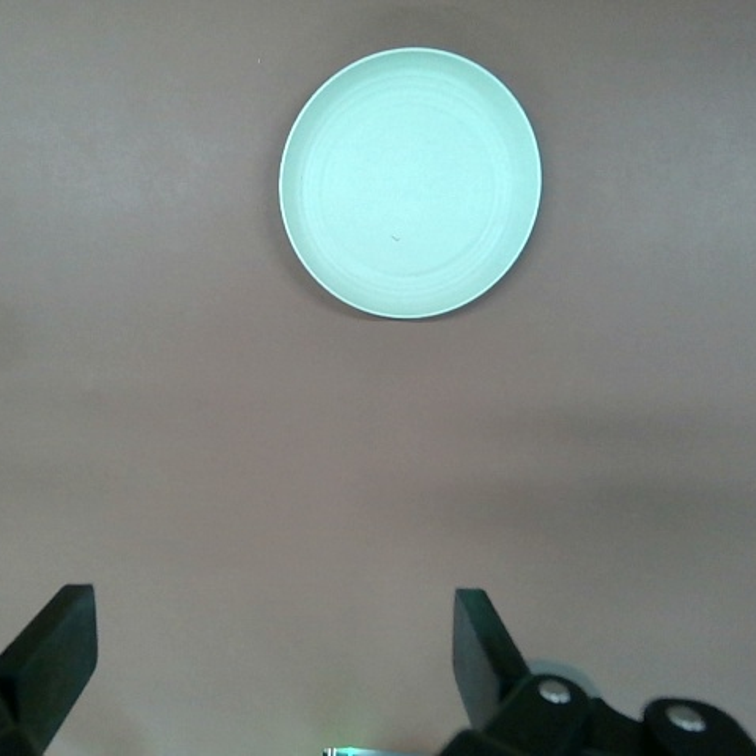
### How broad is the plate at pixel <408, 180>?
approximately 22.8 cm

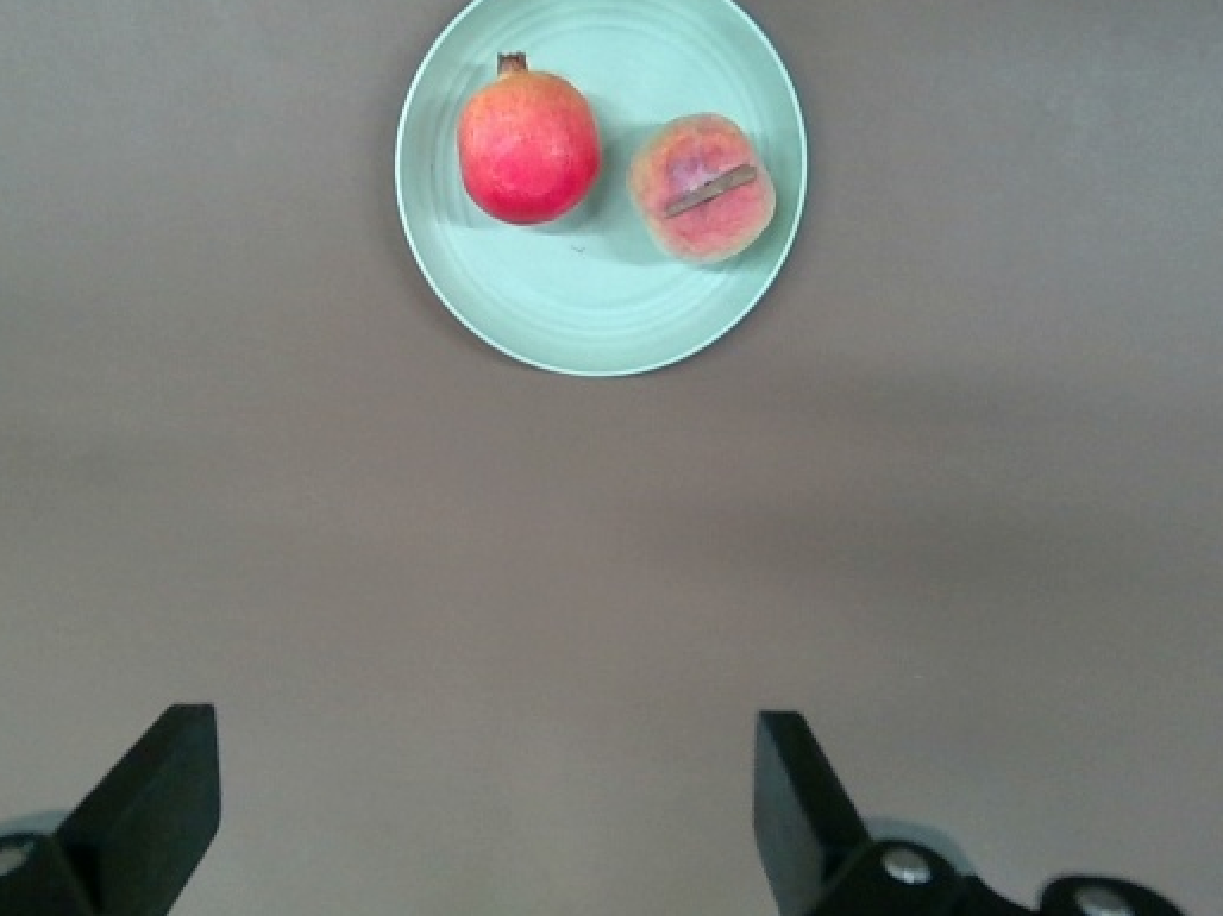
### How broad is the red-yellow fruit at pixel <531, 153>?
approximately 7.4 cm

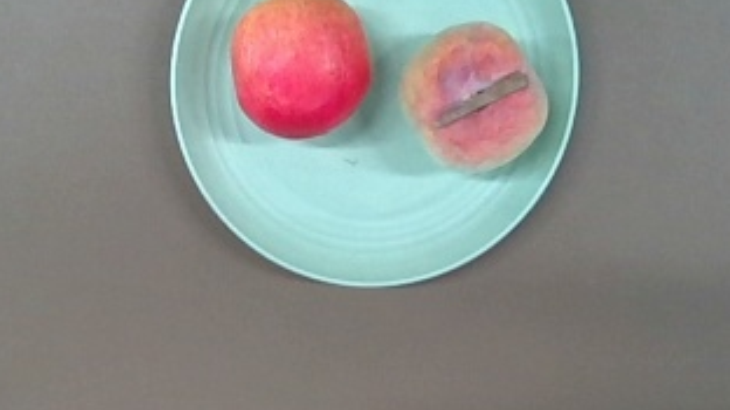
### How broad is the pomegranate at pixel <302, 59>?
approximately 7.6 cm

